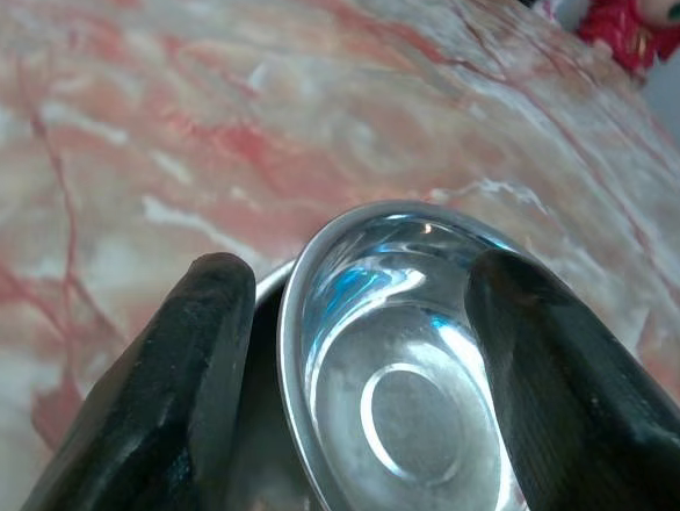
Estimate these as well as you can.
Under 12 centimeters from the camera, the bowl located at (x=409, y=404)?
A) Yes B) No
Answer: B)
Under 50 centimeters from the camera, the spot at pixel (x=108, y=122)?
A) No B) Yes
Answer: B)
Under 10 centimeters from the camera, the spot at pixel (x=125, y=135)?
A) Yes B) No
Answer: B)
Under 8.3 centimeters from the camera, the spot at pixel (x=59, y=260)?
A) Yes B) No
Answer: B)
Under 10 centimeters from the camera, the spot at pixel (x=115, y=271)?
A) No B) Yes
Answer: A)
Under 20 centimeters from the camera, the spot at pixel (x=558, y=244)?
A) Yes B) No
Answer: B)
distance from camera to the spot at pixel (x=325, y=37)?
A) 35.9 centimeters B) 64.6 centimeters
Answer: A)
